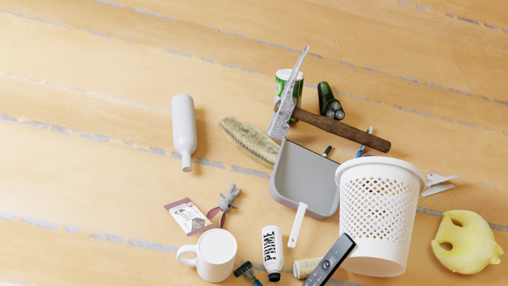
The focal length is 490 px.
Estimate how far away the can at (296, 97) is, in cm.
117.9
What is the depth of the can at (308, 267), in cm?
100.9
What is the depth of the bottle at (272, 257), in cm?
100.5
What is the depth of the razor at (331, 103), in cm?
125.5
